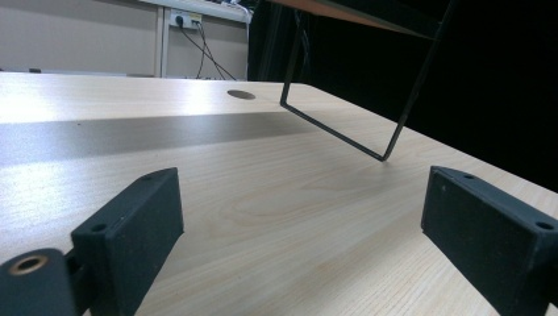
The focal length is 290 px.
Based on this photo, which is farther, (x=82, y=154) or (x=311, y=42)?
(x=311, y=42)

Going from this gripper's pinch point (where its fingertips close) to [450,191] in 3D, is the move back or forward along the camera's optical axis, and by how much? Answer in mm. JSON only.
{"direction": "back", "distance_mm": 25}

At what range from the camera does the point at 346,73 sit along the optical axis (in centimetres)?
115.9

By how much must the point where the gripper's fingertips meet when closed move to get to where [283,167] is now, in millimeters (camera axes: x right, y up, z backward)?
(-4, -3, -205)

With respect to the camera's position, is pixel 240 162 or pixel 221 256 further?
pixel 240 162

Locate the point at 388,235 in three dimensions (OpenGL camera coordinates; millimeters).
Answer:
(95, -66, -246)

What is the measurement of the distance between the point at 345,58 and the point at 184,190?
3.508 feet

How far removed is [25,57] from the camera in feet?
4.029

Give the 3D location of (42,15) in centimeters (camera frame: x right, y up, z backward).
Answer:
(-99.3, 60.3, -119.5)

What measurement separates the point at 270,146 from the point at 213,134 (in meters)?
0.072

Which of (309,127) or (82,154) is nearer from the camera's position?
(82,154)

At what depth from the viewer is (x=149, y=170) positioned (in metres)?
0.260

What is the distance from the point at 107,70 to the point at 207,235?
158.6 centimetres

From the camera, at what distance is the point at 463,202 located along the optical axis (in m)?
0.083

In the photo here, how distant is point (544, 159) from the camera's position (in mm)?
770

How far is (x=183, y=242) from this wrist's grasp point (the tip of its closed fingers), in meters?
0.114

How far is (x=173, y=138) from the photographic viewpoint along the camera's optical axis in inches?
12.78

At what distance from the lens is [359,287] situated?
7.33 inches

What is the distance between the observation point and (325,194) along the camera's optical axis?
287mm

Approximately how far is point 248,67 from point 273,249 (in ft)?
5.848

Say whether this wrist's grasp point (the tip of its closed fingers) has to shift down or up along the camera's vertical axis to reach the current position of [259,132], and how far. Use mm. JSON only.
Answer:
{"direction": "up", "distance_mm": 44}

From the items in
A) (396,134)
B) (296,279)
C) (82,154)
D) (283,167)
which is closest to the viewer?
(296,279)

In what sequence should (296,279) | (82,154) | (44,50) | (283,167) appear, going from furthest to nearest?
(44,50) > (283,167) > (82,154) > (296,279)

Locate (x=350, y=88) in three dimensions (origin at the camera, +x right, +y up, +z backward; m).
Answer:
(0.289, 0.281, -1.153)

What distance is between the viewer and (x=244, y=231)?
212 millimetres

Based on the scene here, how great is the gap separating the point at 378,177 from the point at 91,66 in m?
1.558

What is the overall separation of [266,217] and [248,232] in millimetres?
24
